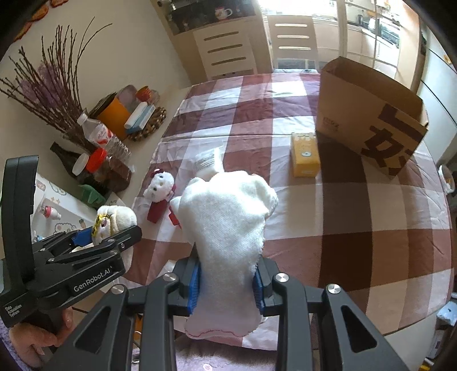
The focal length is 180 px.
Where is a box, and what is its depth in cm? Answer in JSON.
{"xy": [303, 144], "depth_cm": 30.0}
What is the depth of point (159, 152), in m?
0.47
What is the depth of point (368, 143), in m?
0.25
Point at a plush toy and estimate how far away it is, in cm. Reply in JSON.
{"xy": [160, 189], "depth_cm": 34.6}
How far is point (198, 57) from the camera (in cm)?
100.2
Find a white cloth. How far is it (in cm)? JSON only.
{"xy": [221, 214], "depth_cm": 10.1}
